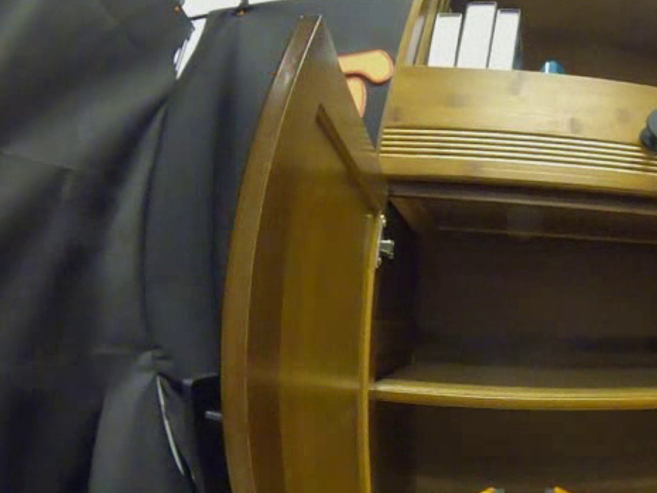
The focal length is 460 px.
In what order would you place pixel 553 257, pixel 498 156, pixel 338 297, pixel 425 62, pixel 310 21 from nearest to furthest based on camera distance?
pixel 310 21
pixel 338 297
pixel 498 156
pixel 425 62
pixel 553 257

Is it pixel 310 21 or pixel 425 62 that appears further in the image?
pixel 425 62

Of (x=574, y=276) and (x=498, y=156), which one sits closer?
(x=498, y=156)

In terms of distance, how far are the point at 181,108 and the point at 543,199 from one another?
979 mm

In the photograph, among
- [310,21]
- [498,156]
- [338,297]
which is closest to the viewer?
[310,21]

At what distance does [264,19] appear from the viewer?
3.756ft

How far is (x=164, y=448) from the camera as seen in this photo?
917 mm

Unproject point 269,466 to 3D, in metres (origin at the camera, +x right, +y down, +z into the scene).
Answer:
(-0.034, 0.099, 0.169)

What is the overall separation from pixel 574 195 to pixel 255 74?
3.035 feet

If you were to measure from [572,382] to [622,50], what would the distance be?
81.0 cm

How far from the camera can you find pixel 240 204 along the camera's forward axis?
17.3 cm

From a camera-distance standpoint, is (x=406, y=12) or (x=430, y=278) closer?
(x=430, y=278)

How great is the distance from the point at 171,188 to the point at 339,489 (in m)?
0.91

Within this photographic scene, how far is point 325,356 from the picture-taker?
0.28 m

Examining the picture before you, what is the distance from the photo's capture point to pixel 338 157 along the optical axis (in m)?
0.27

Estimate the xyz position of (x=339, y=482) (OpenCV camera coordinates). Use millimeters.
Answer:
(-8, 186, 286)

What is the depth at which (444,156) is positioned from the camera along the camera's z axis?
0.43m

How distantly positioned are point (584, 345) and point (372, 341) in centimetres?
46.5

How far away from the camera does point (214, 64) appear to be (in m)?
1.13

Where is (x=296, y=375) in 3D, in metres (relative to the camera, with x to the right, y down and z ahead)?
(-0.020, 0.070, 0.218)

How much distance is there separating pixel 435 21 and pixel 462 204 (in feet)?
1.17

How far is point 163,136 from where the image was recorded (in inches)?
41.61

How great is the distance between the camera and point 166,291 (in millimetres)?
997
